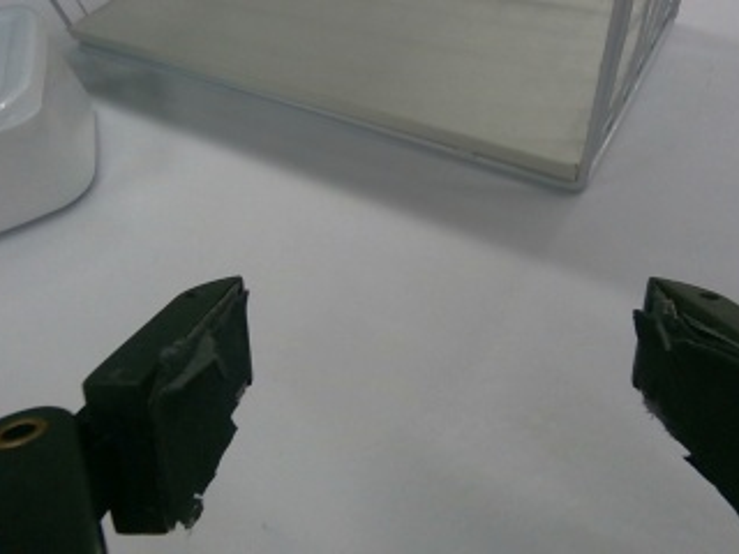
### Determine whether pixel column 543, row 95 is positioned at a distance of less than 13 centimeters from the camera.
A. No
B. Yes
A

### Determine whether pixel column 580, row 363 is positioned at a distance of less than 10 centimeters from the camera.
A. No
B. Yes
A

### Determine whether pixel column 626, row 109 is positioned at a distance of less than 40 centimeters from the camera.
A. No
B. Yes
B

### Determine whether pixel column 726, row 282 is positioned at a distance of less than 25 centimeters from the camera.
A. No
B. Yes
B

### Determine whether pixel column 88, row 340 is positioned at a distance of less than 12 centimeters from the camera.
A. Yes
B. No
B

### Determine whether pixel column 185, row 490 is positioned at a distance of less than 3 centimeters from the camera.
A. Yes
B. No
B

